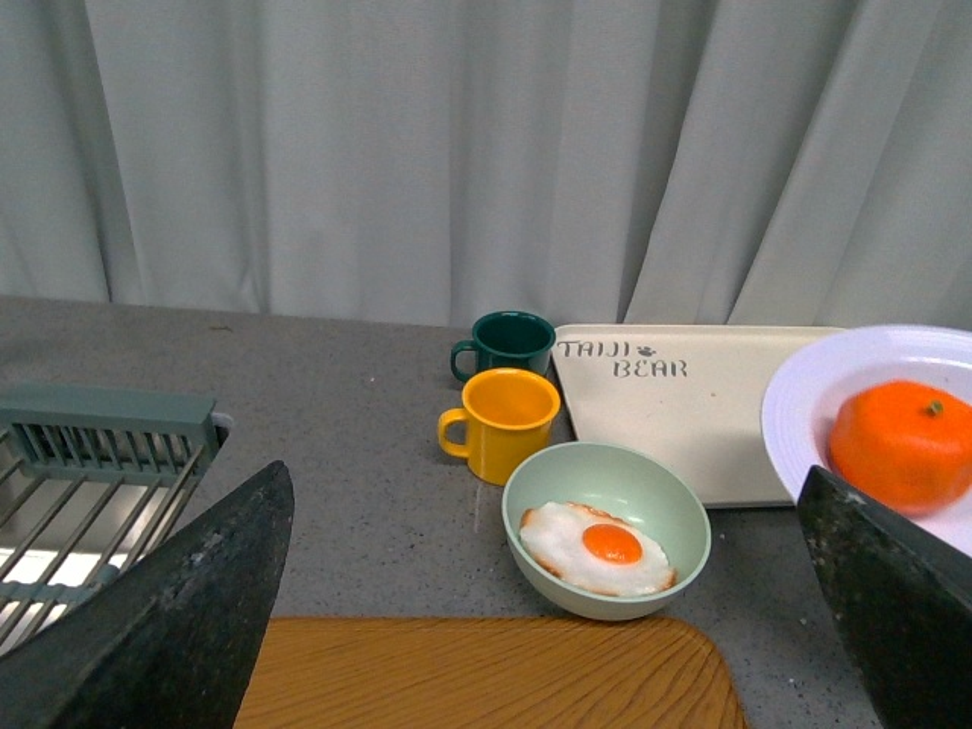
### Should you shift left or right to be lined up with the orange?
right

### I need the approach-axis distance from the fingertips to the plate @ x=852, y=360. Roughly is fine.
~11 in

### How far forward, along the gripper's axis, is the orange from the tips of the jaws? Roughly is fine.
~7 in

